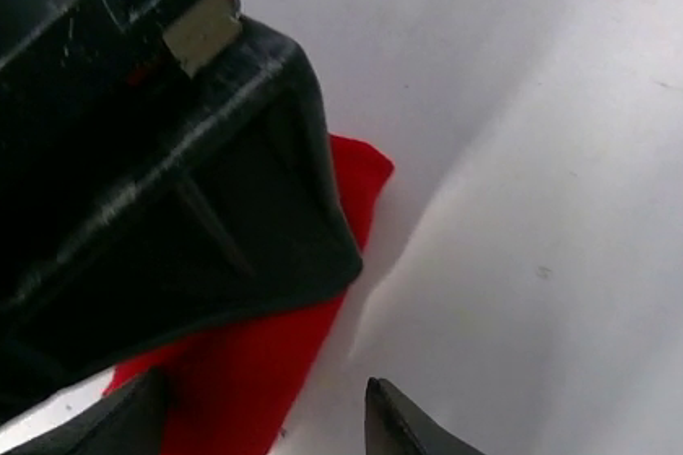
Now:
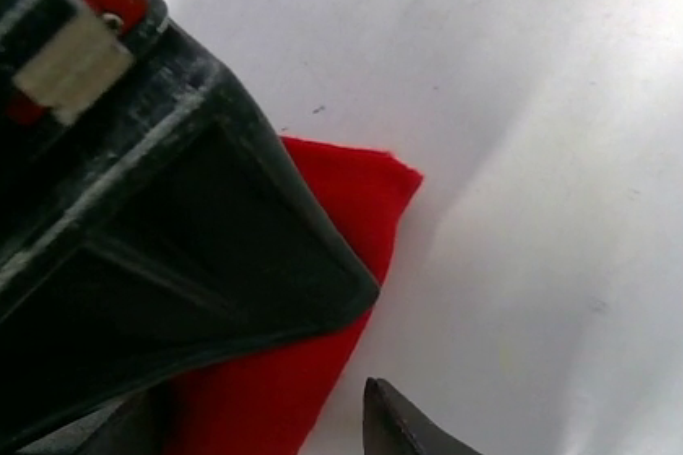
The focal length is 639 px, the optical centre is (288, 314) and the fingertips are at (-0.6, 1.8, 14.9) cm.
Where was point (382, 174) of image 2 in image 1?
[363, 161]
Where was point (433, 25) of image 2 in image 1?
[406, 32]
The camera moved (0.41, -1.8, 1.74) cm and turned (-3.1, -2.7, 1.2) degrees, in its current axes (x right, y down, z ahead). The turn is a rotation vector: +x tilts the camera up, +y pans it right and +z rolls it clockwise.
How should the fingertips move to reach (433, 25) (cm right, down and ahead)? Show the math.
Match in image 1: (406, 32)
Lens distortion: small
Without the rotation = (406, 32) rotated by (3.1, 2.7, -1.2) degrees = (434, -16)
Shift in y = -16 − 25 = -41 px
Pixels from centre = -16 − 314 = -330 px
Depth = (focal length × move down − pixels from centre × move ahead) ÷ shift = (639 × (-1.8) − (-330) × 1.74) ÷ (-41) = (-1150.2 − (-574.2)) ÷ (-41) = -576 ÷ (-41) = 14.0 cm
Right of the camera = (x − centre x) × depth ÷ focal length = (433 − 288) × 14.0 ÷ 639 = 3.2 cm
Down from the camera = (y − centre y) × depth ÷ focal length = (25 − 314) × 14.0 ÷ 639 = -6.3 cm
Offset = (right, down, depth) − fingertips = (3.2, -6.3, 14.0) − (-0.6, 1.8, 14.9) = (3.8, -8.1, -0.9) cm
Between the fingers? no
